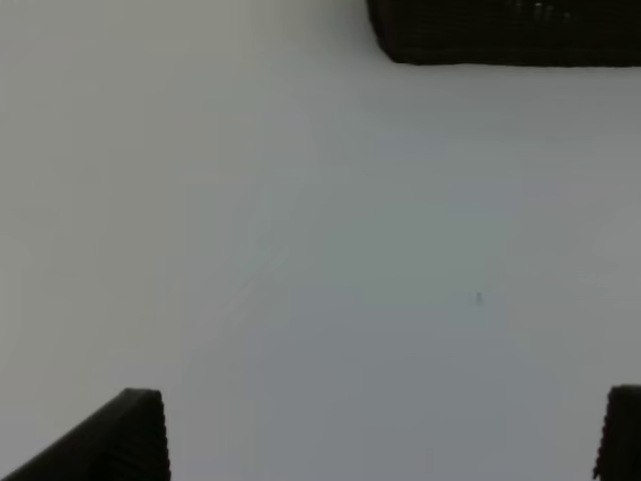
**Question:** For a straight-on approach to the dark basket at pixel (x=542, y=18), what lateral and vertical repositioning does the gripper need first?
A: 11 centimeters to the right, 3 centimeters up B: 11 centimeters to the left, 3 centimeters down C: 11 centimeters to the right, 3 centimeters down D: 11 centimeters to the left, 3 centimeters up
**Answer:** A: 11 centimeters to the right, 3 centimeters up

**Question:** Is the dark basket at pixel (x=542, y=18) beyond where the jaws end up after a 25 centimeters advance along their pointing direction?
A: Yes B: No
**Answer:** A: Yes

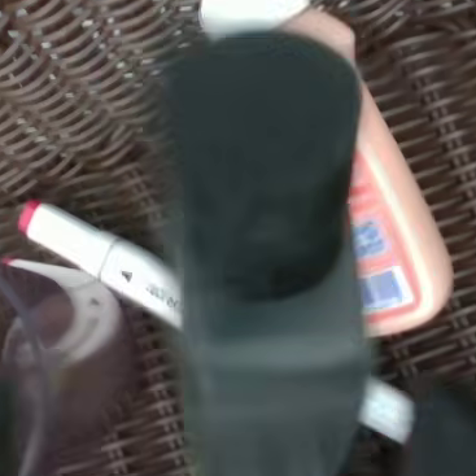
**Question:** Is the pink bottle at pixel (x=392, y=230) beyond where the jaws end up after a 20 centimeters advance along their pointing direction?
A: No B: Yes
**Answer:** A: No

